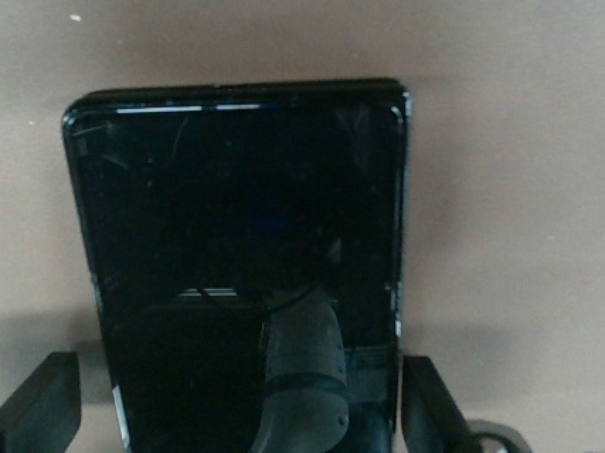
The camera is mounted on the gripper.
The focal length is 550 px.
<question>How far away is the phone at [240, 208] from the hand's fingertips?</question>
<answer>7.0cm</answer>
